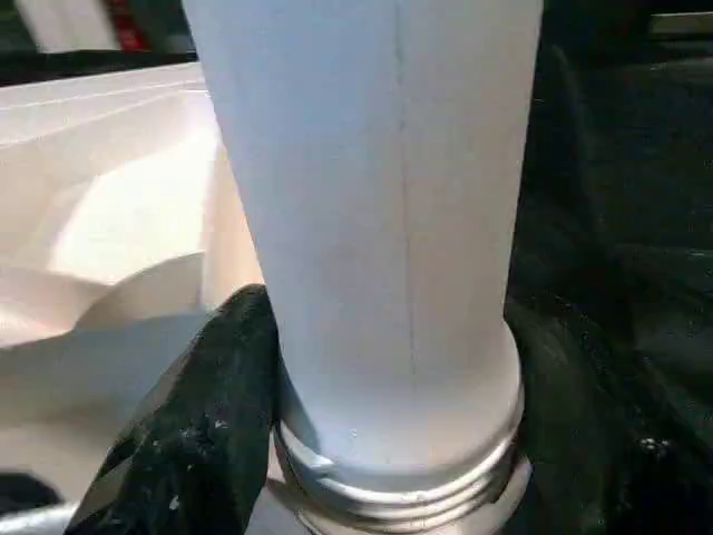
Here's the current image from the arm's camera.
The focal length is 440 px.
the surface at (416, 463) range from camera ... 0.073 m.
